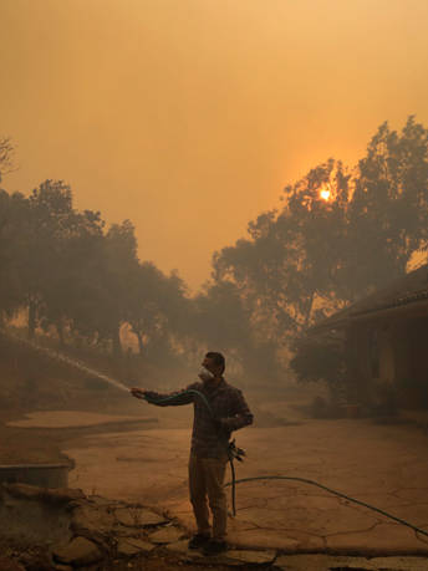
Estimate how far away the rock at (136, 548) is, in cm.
438.5
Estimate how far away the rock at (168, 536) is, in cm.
464.1
